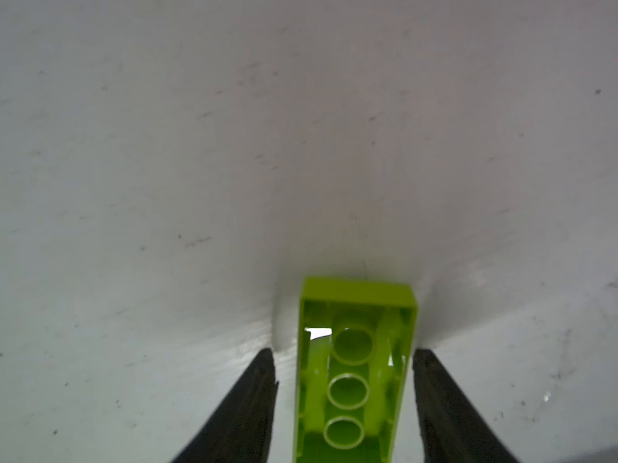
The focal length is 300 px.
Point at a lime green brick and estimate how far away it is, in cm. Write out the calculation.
Pixel: (357, 315)
Edges: (297, 369), (406, 375)
Span in pixels = √((406 − 297)² + (375 − 369)²) = 109 px
True span ≈ 3.2 cm
Depth = focal length × true span ÷ span in pixels = 300 × 3.2 ÷ 109 = 8.8 cm
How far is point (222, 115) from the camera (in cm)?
7.9
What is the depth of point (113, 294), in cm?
9.4
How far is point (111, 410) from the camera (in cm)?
10.8
